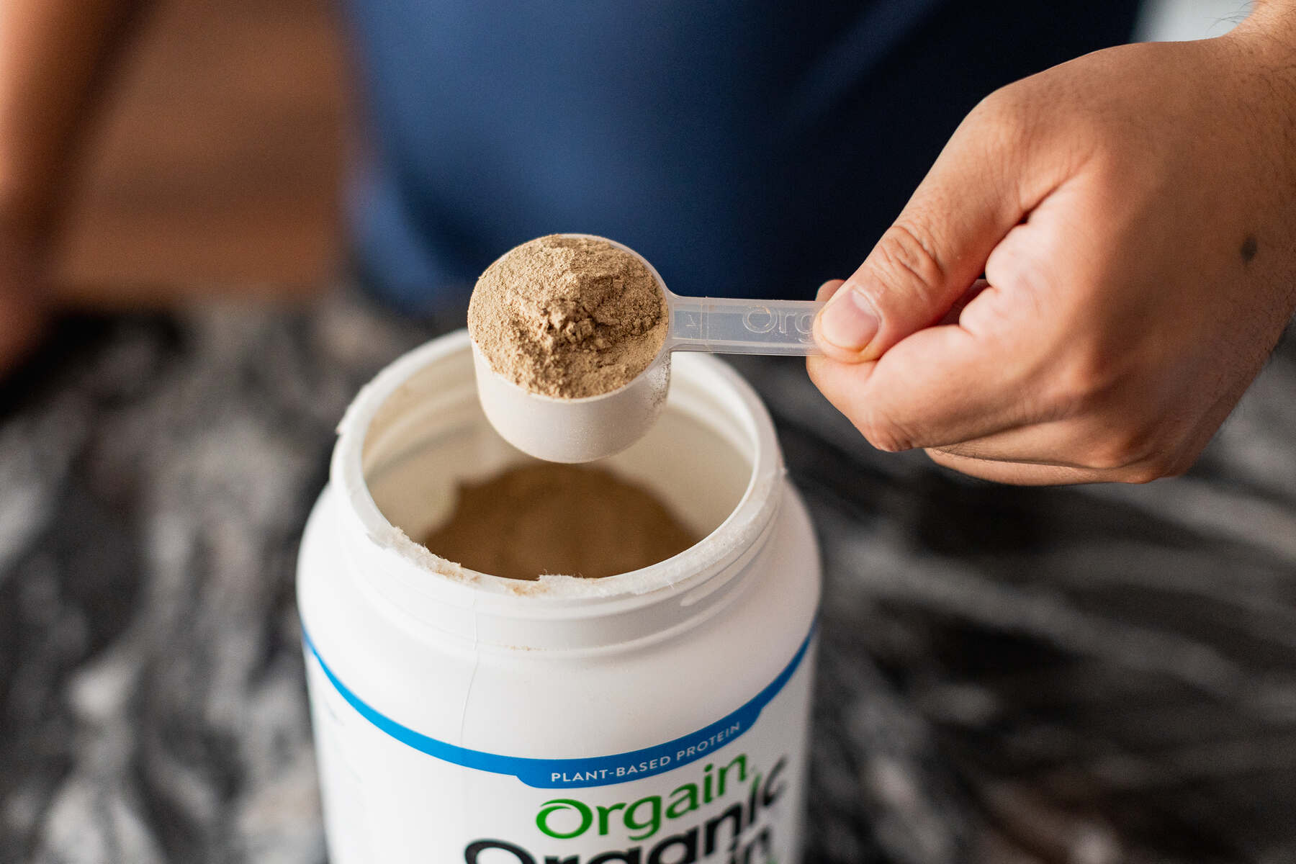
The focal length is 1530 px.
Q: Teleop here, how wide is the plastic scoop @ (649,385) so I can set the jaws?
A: About 5.1 cm.
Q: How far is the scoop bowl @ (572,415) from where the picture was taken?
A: About 38.1 cm.
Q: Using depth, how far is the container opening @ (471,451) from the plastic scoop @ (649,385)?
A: About 11.3 cm.
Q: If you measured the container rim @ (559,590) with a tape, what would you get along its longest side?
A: About 11.0 cm.
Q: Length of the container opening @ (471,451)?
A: About 12.0 cm.
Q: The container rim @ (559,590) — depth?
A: About 37.7 cm.
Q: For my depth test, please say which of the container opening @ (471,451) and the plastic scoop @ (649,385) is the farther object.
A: The container opening.
